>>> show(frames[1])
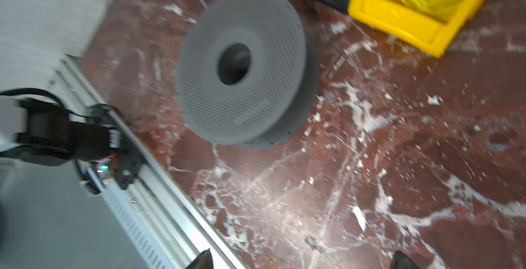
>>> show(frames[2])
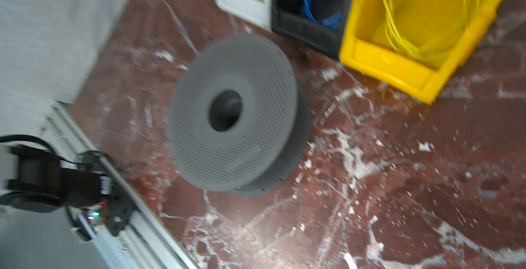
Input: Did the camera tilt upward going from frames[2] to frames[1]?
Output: No.
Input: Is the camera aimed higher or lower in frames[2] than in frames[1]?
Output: Higher.
